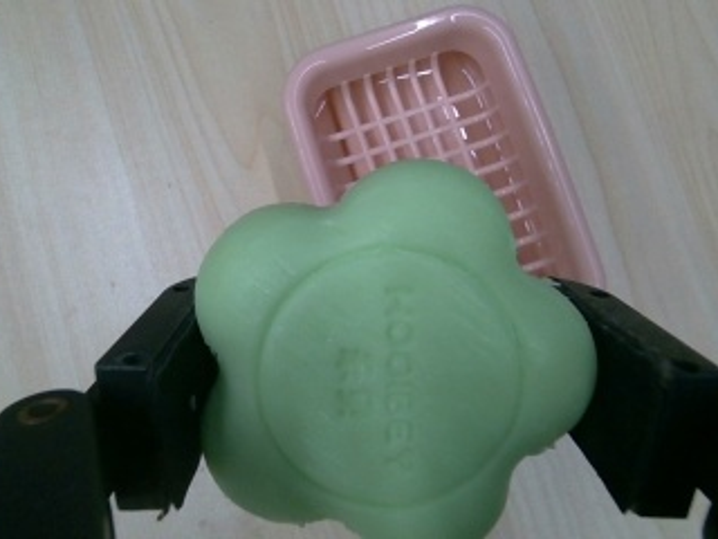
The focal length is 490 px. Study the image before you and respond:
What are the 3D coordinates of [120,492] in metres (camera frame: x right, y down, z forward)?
(-0.034, 0.032, 0.068)

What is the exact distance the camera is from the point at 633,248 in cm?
20.0

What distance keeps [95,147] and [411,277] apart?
7.23 inches

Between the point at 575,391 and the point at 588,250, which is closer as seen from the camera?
the point at 575,391

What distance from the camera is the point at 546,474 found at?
0.191m

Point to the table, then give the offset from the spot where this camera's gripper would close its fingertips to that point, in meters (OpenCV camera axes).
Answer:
(28,169), offset (-0.140, -0.048, 0.081)

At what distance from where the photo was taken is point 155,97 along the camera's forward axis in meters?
0.199

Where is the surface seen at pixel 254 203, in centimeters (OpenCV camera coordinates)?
(-4.2, -2.7, 19.6)

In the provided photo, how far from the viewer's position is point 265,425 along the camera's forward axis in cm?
6.7

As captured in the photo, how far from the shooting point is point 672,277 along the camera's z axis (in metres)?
0.200

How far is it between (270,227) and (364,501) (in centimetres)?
4.0

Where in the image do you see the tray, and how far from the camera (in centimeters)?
(387, 86), 18.3 centimeters

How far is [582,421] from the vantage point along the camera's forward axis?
0.085 metres

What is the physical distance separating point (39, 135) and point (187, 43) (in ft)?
0.239

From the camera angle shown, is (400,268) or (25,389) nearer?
(400,268)

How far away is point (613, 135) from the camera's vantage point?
0.204 m

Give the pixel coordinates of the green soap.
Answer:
(393, 364)

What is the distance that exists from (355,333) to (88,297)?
0.546 feet

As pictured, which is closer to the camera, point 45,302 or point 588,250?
point 588,250

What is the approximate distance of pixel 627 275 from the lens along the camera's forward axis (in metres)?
0.199
